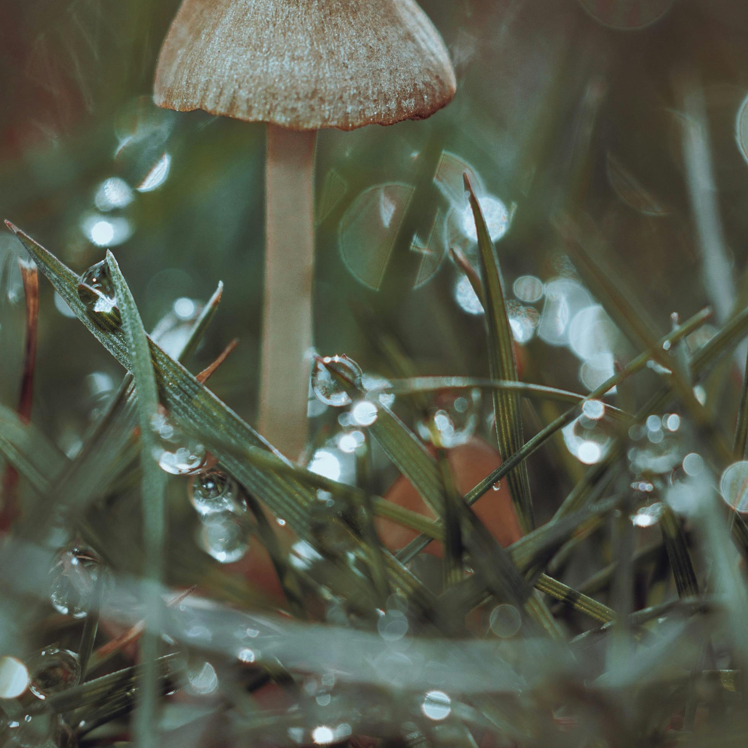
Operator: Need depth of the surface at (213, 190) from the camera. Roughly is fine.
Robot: The depth is 13cm.
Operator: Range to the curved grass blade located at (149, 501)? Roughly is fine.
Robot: 9cm.
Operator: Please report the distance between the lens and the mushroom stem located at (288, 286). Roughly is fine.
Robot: Around 11cm.
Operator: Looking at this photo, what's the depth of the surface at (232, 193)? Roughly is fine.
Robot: That's 13cm.
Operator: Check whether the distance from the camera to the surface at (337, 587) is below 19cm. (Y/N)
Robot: Y.
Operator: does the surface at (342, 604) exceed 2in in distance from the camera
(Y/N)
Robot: Y.
